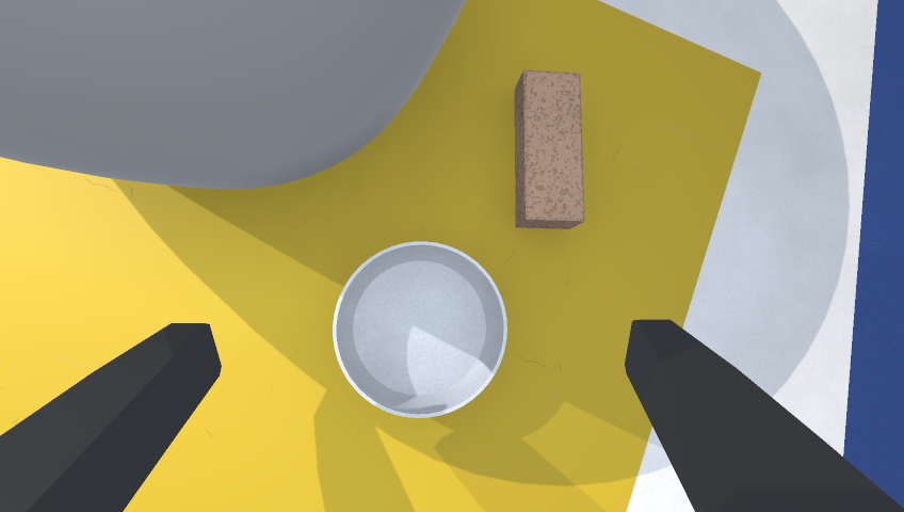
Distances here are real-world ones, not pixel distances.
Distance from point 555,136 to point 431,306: 7.0cm
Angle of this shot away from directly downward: 10°
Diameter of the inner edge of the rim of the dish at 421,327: 5.1cm
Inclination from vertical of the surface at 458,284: 90°
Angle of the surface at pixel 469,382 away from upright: 21°
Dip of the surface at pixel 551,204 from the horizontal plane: 0°
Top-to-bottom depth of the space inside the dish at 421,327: 1.2cm
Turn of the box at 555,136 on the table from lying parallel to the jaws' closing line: 89°
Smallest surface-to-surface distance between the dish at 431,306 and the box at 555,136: 2.1cm
